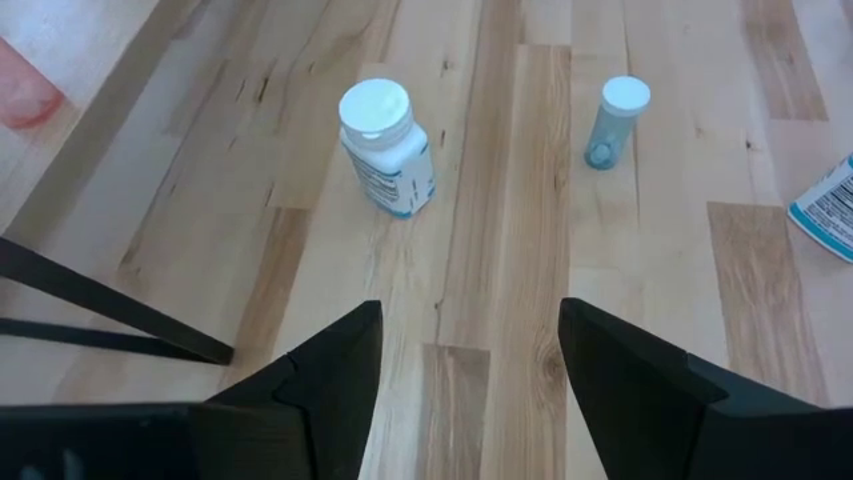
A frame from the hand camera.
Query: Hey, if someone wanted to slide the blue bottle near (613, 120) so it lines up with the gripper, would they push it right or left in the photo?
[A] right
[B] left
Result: [B]
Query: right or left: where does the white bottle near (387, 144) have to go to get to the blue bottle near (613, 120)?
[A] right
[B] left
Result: [A]
